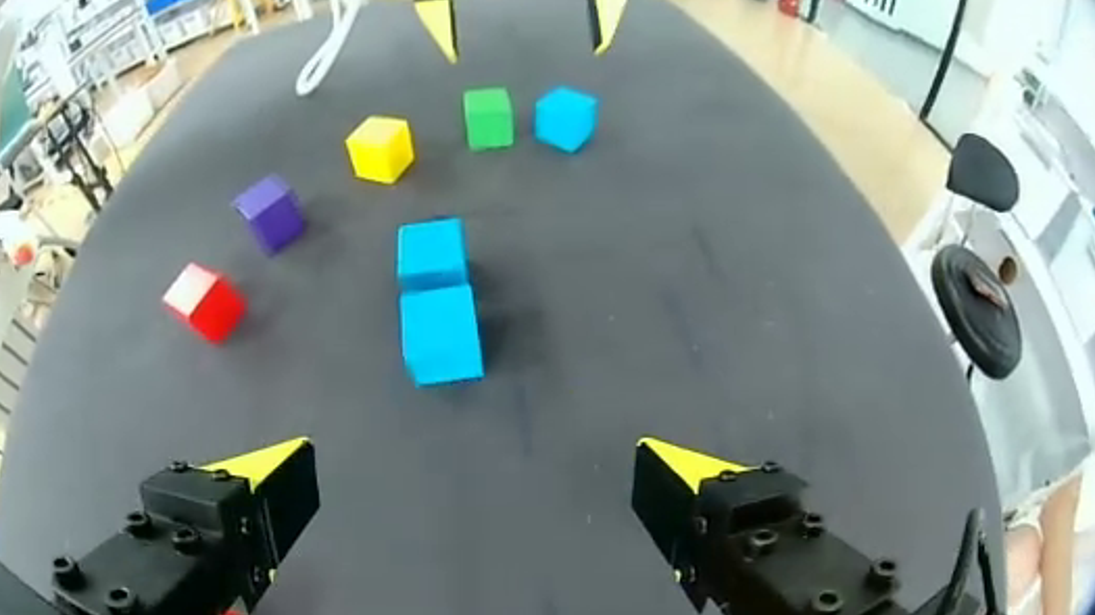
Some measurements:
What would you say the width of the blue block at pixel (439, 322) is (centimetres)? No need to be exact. 3
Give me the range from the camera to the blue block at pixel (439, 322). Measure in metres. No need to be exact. 0.18
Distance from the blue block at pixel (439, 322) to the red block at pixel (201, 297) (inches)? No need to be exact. 5
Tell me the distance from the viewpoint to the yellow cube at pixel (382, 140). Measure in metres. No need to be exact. 0.26
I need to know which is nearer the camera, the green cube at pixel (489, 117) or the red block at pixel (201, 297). red block
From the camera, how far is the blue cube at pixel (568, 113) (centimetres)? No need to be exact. 27
